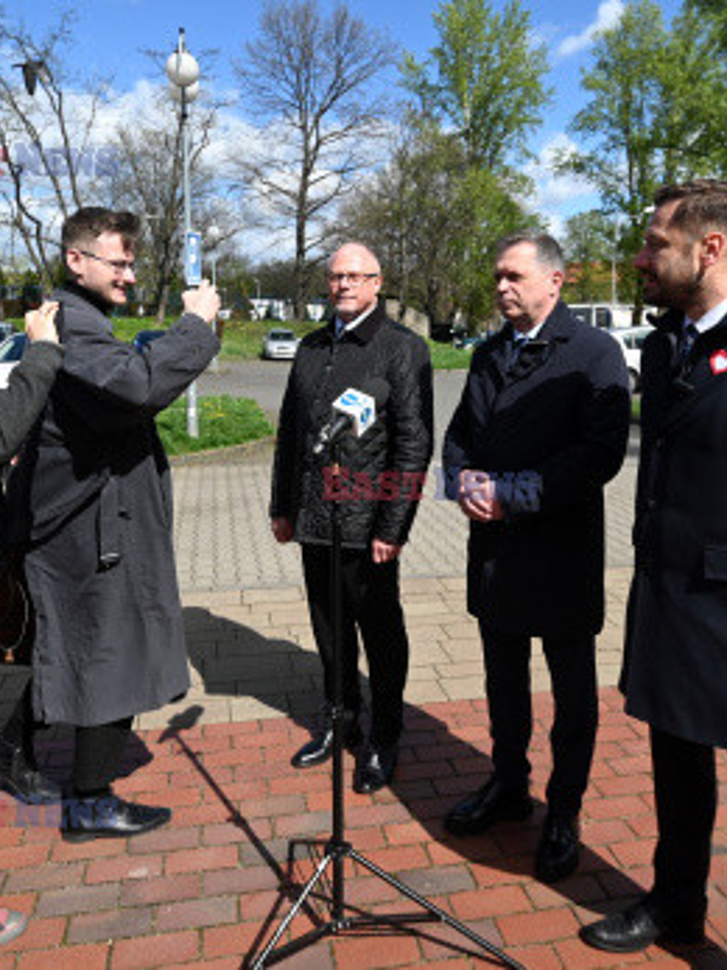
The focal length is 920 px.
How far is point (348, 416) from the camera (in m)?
2.432
